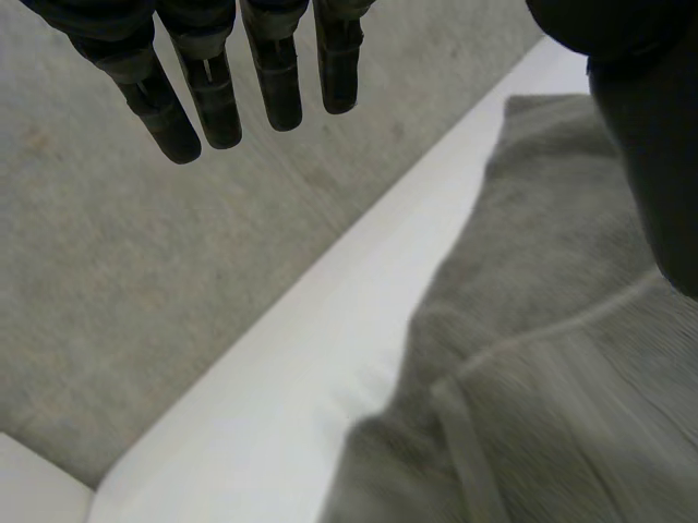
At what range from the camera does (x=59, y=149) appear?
1.952ft

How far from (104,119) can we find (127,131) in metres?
0.033

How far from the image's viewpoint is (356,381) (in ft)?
1.375

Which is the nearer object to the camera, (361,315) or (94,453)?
(361,315)

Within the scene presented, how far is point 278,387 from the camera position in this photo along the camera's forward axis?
1.670ft

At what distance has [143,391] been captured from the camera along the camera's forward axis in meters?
0.668

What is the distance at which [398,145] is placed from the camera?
805 millimetres

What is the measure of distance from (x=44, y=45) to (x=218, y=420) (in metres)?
0.557

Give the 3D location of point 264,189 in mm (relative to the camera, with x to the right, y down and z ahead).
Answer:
(-143, -127, 714)

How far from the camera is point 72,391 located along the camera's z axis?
0.629 metres

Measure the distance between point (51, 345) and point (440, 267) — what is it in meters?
0.560

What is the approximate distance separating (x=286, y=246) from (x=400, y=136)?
30.1 centimetres

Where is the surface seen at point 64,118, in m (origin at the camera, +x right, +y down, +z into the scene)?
(-0.399, -0.206, 0.594)

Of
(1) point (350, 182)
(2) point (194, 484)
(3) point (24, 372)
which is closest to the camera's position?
(2) point (194, 484)

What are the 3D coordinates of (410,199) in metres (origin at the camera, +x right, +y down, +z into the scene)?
(0.098, -0.106, 0.694)

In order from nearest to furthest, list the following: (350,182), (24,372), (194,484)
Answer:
1. (194,484)
2. (24,372)
3. (350,182)

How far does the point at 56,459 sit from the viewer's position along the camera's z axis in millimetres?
626

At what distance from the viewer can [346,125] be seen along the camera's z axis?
76.0 cm

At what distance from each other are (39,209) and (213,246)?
0.784 ft

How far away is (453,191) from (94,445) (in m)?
0.658

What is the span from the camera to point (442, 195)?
2.036 ft

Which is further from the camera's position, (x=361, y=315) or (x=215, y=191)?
(x=215, y=191)
